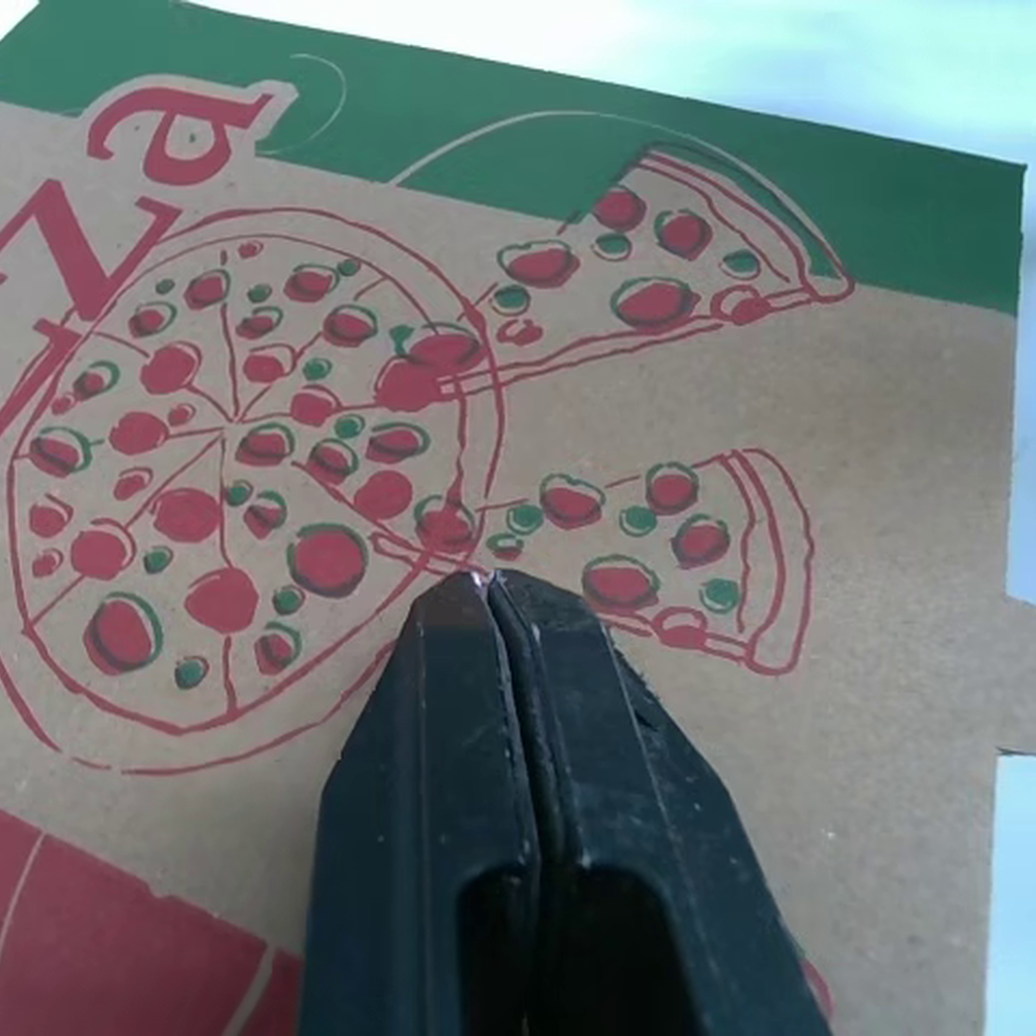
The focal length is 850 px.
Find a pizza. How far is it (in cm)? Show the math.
Location: (691, 555)
Opposite edges: (533, 494), (810, 576)
Apparent size = sqrt((810 - 533)^2 + (576 - 494)^2) = 289 px
Real size: about 3.6 cm
Distance = focal length * real size / apparent size = 850 * 3.6 / 289 = 10.6 cm
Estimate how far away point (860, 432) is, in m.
0.114
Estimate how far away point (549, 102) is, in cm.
16.3
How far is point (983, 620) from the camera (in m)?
0.097
